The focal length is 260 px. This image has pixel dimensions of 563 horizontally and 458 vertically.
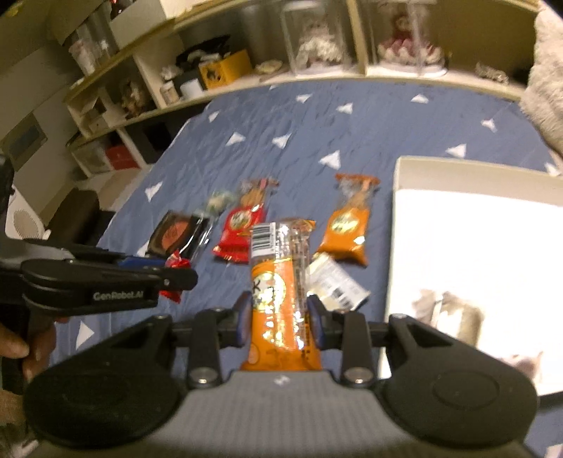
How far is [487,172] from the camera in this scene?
262 mm

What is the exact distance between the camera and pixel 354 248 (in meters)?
0.277

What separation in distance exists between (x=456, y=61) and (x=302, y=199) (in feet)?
2.386

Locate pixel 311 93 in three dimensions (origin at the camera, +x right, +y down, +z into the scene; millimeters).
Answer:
(70, -333, 529)

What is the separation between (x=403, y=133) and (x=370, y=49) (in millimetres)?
366

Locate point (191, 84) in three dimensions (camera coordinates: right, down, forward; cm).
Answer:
(-30.3, -52.5, 73.9)

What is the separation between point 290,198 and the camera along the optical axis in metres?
0.372

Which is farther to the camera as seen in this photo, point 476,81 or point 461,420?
point 476,81

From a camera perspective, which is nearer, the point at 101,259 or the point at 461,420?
the point at 461,420

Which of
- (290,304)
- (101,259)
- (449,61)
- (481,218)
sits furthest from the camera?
(449,61)

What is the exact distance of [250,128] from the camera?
0.499 metres

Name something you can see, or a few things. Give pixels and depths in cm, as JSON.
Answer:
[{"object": "orange snack bar", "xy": [280, 307], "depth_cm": 12.9}, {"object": "white tray", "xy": [475, 240], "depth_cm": 25.6}]

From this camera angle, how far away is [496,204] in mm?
272

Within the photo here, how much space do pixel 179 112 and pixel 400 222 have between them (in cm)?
86.9

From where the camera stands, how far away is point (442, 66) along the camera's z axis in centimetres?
48.4

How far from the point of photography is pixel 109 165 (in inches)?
49.72

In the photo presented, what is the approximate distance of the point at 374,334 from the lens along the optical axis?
0.087 m

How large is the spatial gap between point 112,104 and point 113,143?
25.2cm
